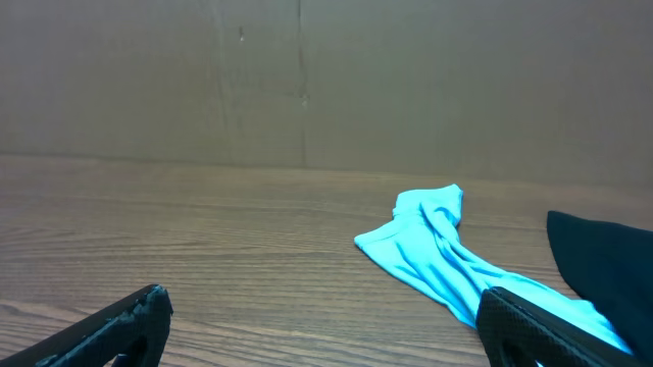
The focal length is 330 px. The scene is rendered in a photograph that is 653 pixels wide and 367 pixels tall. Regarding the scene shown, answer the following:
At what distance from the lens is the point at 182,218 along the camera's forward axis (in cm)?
48.1

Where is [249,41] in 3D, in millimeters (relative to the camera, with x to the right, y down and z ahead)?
(-124, -236, 552)

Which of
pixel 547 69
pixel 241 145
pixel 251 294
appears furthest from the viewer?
pixel 241 145

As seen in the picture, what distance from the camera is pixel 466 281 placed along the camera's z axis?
0.330 metres

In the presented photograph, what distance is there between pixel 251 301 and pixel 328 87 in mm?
379

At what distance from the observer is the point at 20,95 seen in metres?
0.656

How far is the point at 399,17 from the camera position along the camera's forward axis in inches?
20.11

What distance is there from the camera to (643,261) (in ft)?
1.197

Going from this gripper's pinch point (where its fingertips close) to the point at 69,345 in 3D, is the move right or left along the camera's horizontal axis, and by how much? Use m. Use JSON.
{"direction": "left", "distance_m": 0.046}

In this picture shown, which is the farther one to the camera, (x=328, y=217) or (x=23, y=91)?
(x=23, y=91)

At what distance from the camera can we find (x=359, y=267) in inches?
15.14

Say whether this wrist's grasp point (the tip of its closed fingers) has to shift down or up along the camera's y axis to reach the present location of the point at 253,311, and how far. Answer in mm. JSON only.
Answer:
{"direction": "down", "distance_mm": 93}

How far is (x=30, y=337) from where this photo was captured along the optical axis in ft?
0.979

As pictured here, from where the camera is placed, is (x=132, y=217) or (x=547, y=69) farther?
(x=547, y=69)

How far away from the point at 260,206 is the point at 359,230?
0.162 metres

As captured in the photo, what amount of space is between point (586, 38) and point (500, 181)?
25.0 centimetres

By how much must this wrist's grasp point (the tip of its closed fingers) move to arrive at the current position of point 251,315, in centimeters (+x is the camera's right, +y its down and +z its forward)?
(-7.0, 9.5, 22.6)

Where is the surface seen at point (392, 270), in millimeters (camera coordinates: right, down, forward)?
(78, 101, 376)

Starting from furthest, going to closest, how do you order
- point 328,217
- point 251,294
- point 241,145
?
point 241,145 → point 328,217 → point 251,294

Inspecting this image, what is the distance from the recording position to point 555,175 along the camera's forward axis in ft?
1.934

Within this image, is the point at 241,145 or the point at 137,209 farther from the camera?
the point at 241,145

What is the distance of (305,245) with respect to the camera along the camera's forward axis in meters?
0.424

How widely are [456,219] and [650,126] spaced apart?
38.8 centimetres

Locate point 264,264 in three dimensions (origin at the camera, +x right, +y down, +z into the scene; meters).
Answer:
(-0.069, 0.098, 0.391)

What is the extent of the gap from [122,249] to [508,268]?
470mm

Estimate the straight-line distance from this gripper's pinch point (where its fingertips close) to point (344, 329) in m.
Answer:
0.236

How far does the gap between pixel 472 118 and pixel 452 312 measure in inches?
14.27
